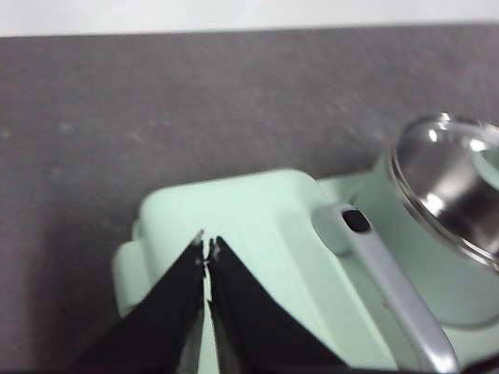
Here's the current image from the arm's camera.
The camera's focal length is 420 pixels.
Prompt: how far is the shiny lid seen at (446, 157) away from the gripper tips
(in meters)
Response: 0.330m.

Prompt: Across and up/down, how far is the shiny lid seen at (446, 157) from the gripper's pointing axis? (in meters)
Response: 0.209m right, 0.068m down.

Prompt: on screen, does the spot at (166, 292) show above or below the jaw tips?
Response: Below.

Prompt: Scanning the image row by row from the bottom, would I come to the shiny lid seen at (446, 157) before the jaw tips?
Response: No.

